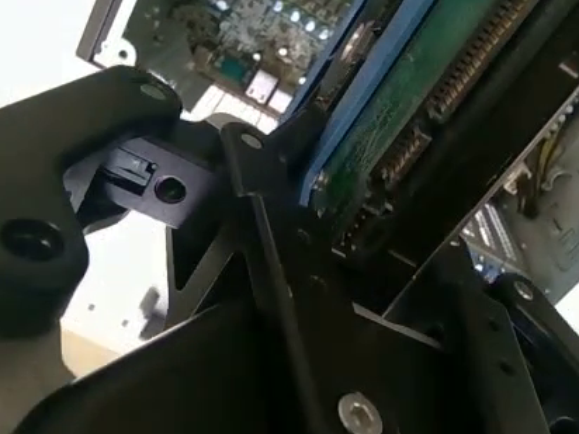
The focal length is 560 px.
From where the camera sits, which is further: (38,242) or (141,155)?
(141,155)

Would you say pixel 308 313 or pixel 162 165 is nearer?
pixel 308 313

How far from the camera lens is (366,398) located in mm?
70

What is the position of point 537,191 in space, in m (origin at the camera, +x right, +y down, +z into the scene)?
(0.204, -0.020, 0.445)

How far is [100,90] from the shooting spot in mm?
103

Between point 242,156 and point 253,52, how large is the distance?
36.0cm

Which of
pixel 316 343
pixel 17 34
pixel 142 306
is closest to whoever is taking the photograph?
pixel 316 343

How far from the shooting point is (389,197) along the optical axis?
11.0cm

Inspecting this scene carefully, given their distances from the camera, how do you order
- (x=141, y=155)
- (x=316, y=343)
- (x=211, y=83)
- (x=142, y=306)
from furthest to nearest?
(x=142, y=306)
(x=211, y=83)
(x=141, y=155)
(x=316, y=343)

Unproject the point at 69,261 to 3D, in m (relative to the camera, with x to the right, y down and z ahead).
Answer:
(-0.027, 0.005, 0.072)

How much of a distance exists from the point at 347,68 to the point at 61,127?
0.089 meters

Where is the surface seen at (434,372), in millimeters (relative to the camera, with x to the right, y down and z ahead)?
(24, 25, 92)

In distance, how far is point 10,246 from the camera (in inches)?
2.81

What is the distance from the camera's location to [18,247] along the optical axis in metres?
0.072

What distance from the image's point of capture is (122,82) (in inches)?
4.29

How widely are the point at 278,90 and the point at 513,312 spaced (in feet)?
1.142

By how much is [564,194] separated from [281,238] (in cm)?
39.2

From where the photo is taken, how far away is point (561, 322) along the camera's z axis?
115mm

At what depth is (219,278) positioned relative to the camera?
0.097 metres

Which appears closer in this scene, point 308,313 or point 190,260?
point 308,313

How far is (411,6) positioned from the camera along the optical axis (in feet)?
0.395
